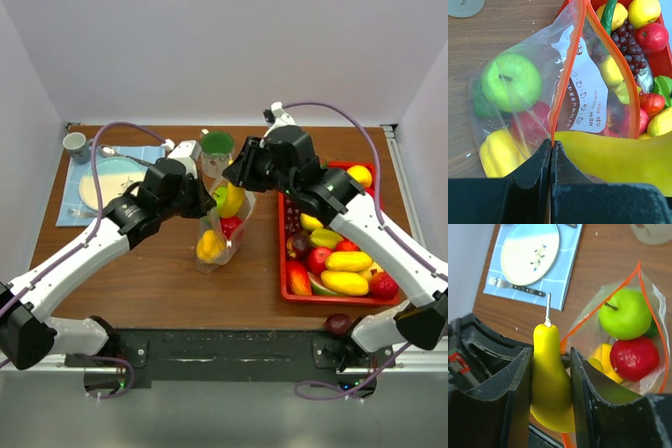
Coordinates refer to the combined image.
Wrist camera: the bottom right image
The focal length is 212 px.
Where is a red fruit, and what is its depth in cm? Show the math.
Pixel: (635, 357)
Edges: (611, 364), (659, 355)
Apparent size = √((659 − 611)² + (364 − 355)²) = 49 px
True size ≈ 7.3 cm
Distance from the camera = focal length × true size ÷ apparent size = 212 × 7.3 ÷ 49 = 31.6 cm
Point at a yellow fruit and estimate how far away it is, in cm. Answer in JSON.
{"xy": [550, 378], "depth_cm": 12.6}
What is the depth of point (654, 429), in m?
0.031
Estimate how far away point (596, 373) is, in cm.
9.6
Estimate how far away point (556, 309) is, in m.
0.526
